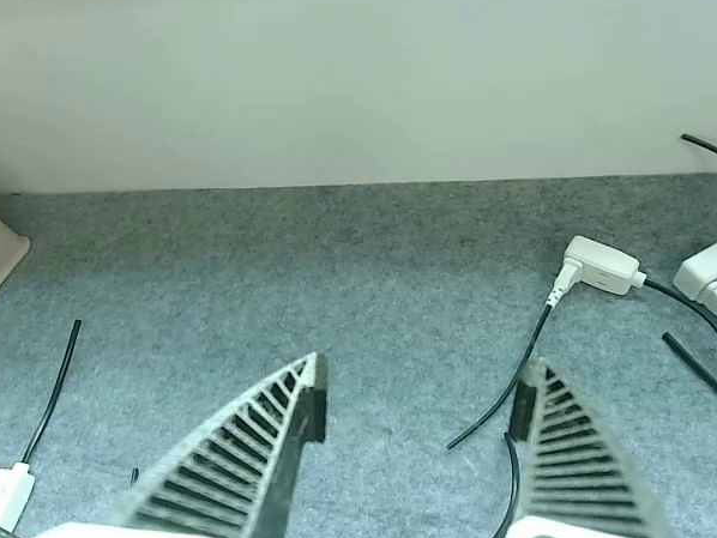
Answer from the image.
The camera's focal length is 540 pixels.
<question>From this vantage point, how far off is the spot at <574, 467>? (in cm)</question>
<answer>9.6 cm</answer>
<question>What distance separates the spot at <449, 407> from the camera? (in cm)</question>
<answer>38.2 cm</answer>
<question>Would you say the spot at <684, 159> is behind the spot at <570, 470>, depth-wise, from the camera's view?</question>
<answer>yes</answer>
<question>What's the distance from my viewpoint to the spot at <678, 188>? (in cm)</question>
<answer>43.5 cm</answer>
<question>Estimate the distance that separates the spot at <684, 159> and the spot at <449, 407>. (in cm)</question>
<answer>27.3 cm</answer>
